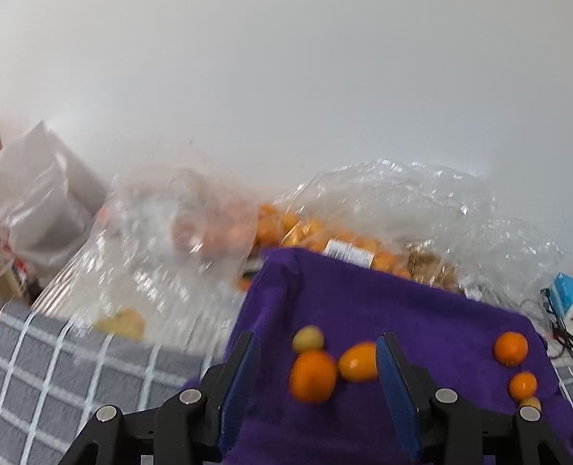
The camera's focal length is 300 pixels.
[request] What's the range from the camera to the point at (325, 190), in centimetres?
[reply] 36 centimetres.
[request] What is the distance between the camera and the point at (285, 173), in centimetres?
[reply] Depth: 42 centimetres.
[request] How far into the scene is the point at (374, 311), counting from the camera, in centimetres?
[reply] Roughly 30 centimetres.
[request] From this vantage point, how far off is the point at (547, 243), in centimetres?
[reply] The depth is 32 centimetres.
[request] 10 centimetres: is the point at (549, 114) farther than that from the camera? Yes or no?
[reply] yes
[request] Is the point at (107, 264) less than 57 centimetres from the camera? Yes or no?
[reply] yes
